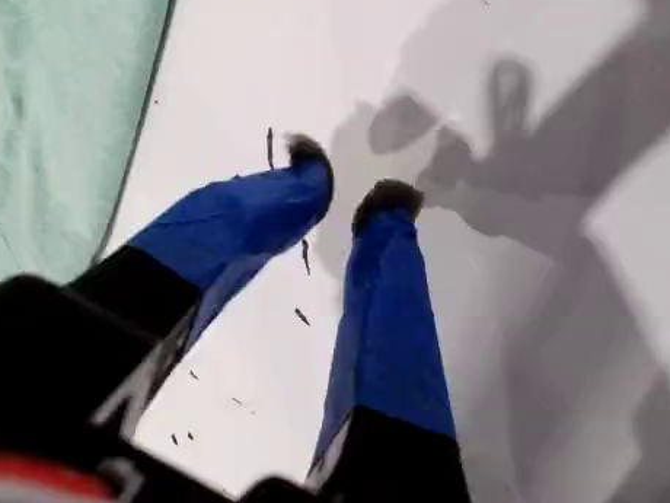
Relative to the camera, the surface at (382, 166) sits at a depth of 18.8 centimeters.
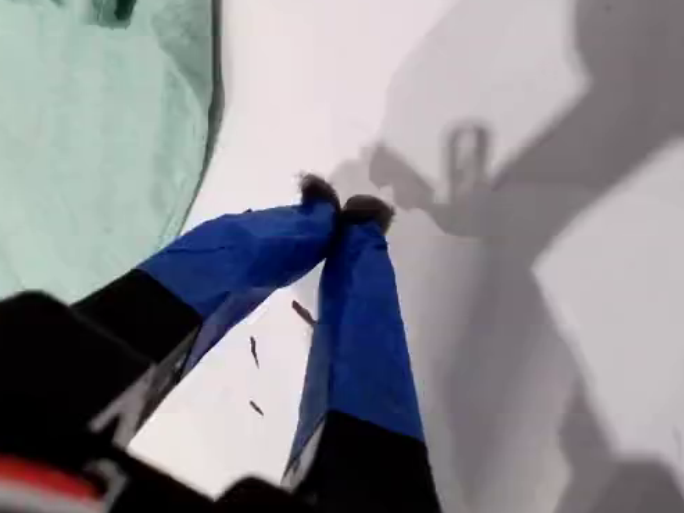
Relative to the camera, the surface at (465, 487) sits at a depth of 19.3 centimeters.
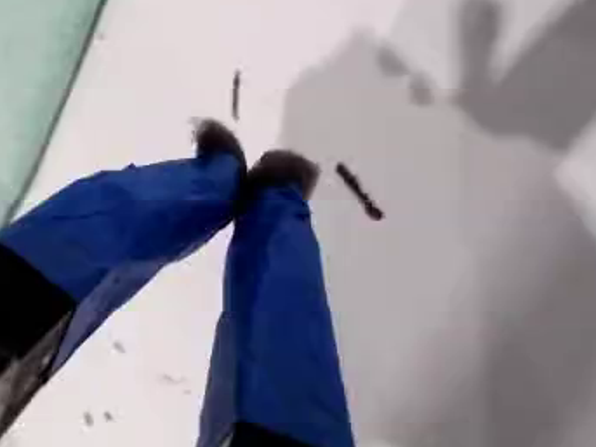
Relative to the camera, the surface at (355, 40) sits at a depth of 20.1 centimeters.
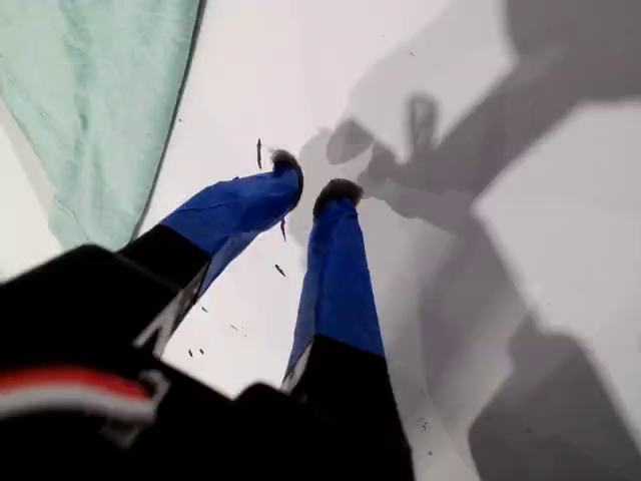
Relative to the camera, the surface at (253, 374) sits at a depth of 24.4 centimeters.
